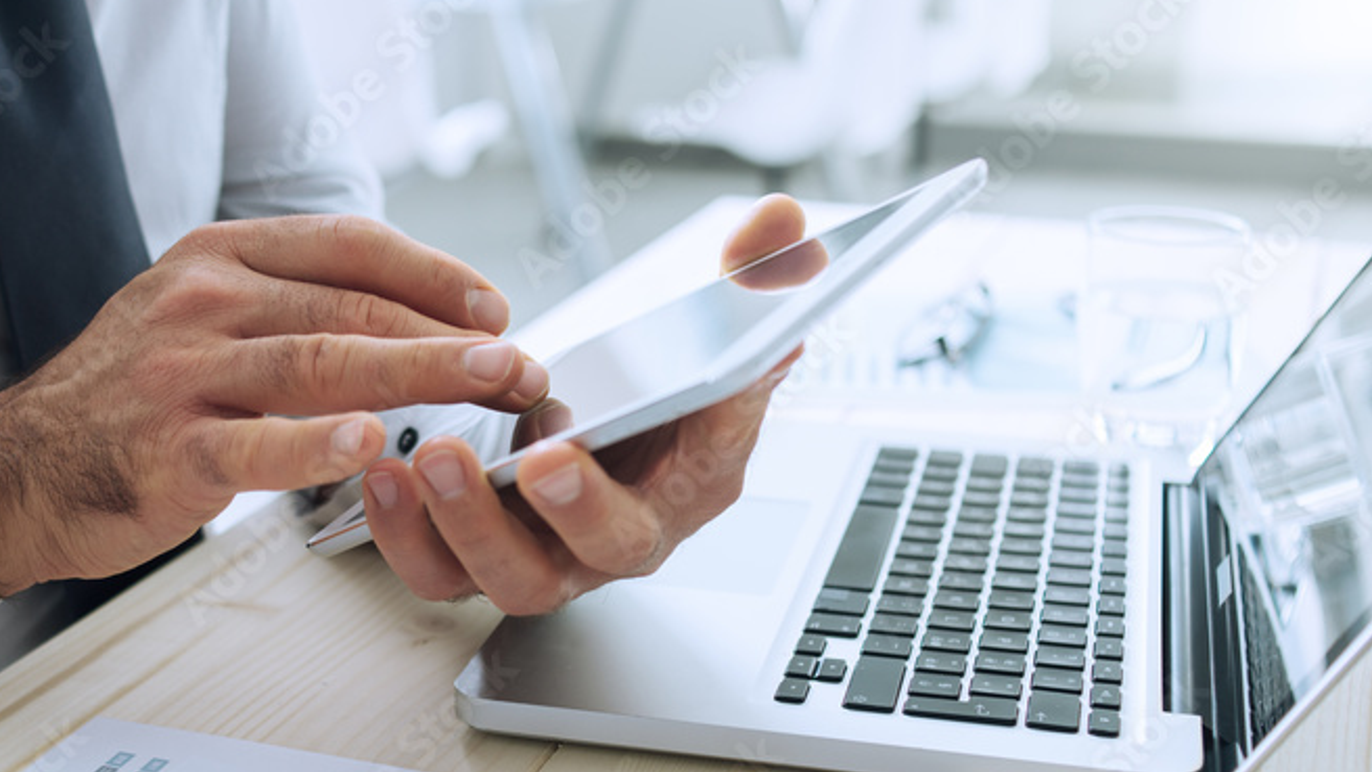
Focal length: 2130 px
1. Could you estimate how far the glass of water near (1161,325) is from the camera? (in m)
0.868m
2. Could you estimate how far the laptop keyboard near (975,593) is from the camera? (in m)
0.652m
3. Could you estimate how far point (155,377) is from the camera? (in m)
0.615m
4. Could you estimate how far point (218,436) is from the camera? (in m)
0.602m
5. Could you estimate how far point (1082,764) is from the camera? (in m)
0.563m
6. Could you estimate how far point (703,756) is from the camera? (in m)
0.599m
